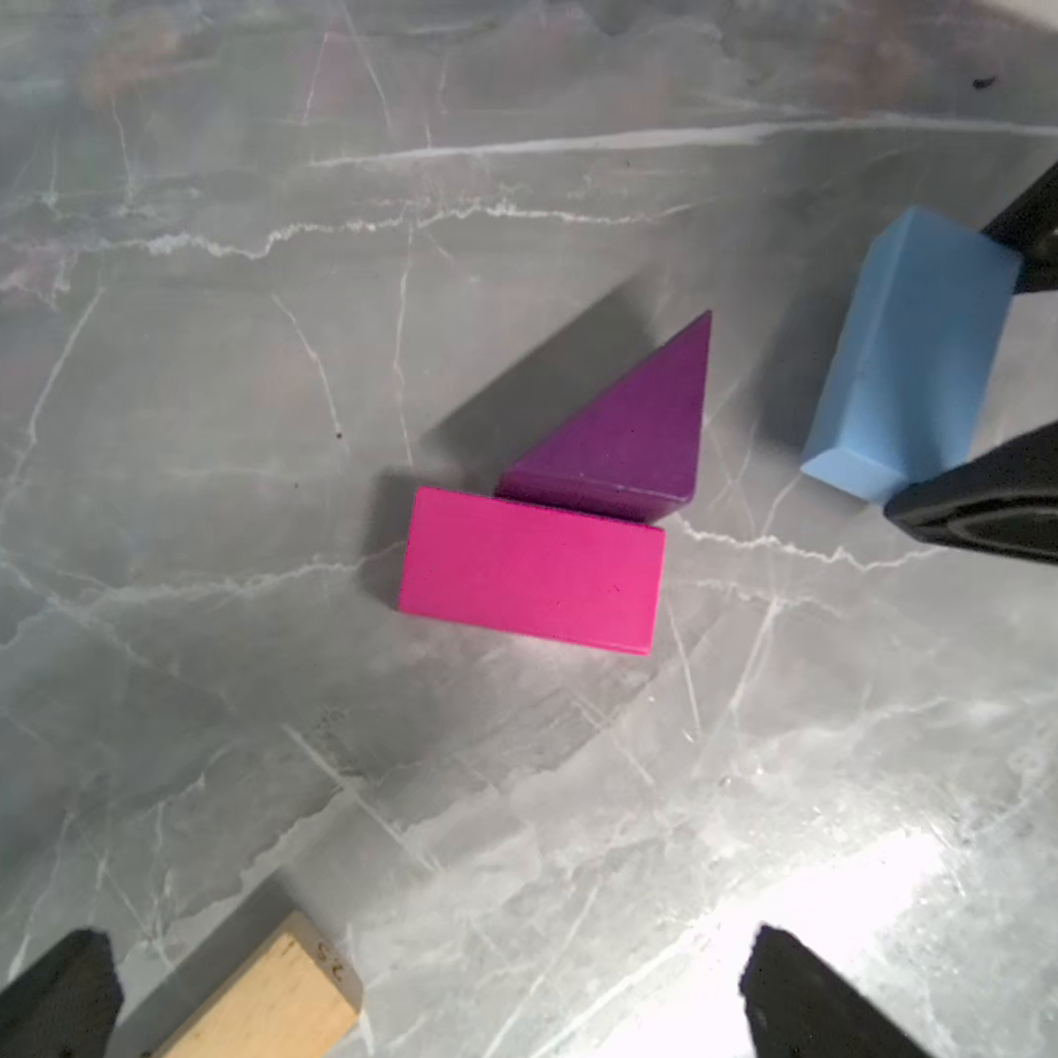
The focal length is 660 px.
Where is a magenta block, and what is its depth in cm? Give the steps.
Location: (506, 565)
Endpoints: (407, 548), (659, 593)
Span in pixels = sqrt((659 - 407)^2 + (593 - 548)^2) = 256 px
Actual span: about 5.9 cm
Distance from the camera = focal length * actual span / span in pixels = 660 * 5.9 / 256 = 15.2 cm
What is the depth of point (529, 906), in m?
0.16
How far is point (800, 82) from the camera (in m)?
0.18
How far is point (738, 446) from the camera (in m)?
0.17
